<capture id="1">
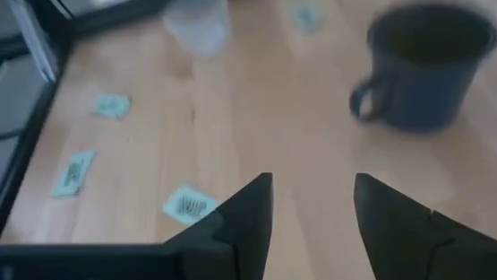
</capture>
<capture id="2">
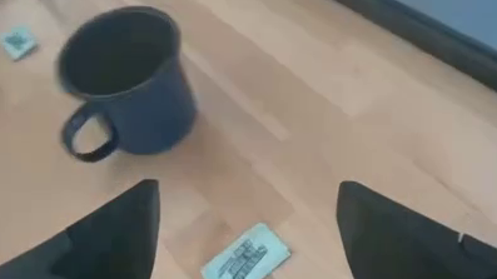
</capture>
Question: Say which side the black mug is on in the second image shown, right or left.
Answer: Left.

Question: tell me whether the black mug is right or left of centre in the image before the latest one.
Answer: Right.

